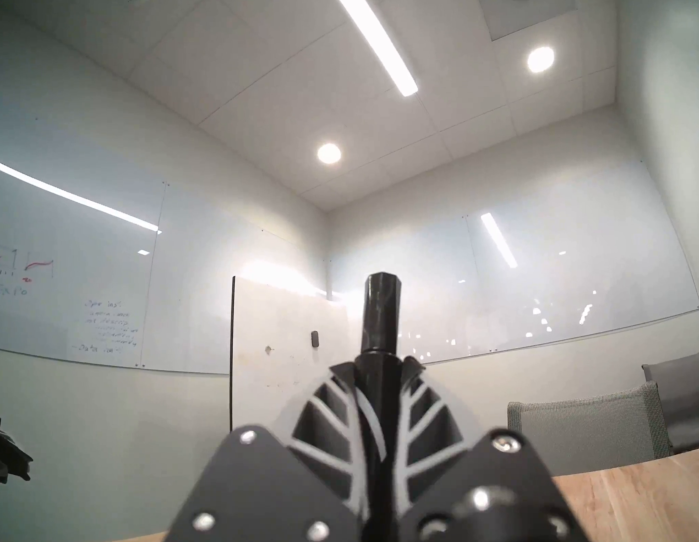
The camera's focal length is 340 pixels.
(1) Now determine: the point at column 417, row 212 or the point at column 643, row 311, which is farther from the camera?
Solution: the point at column 417, row 212
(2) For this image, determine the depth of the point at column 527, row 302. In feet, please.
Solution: 7.5 ft
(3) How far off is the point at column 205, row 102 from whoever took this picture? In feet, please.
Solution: 7.8 ft
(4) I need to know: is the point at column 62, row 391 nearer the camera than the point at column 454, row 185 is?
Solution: yes
